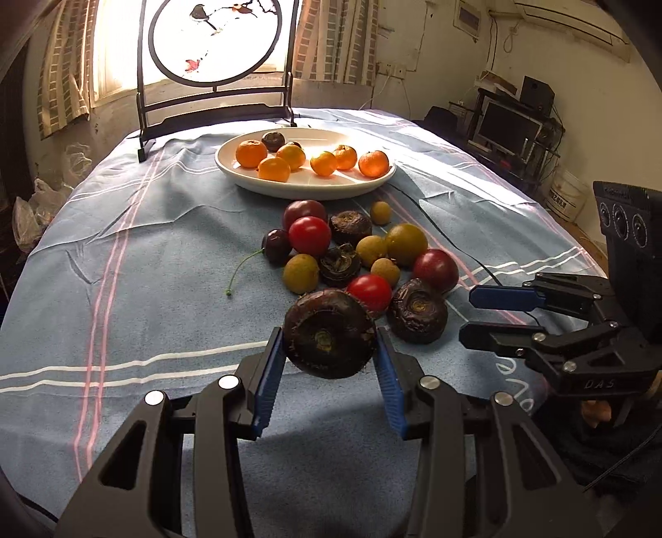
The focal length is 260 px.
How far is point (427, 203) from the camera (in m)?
0.302
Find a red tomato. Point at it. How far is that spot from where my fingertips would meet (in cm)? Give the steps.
Where the fingertips would meet: pixel (327, 338), depth ~ 13.1 cm
Red tomato: pixel (309, 234), depth ~ 18.7 cm
Forward = object depth - fingertip depth = 18.7 - 13.1 = 5.6 cm
Right of the fingertips ~ -1.4 cm
Down from the fingertips ~ -6.2 cm
Total distance = sqrt(forward**2 + right**2 + down**2) = sqrt(5.6**2 + (-1.4)**2 + (-6.2)**2) = 8.5 cm
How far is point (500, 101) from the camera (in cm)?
106.4
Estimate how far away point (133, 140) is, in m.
0.441
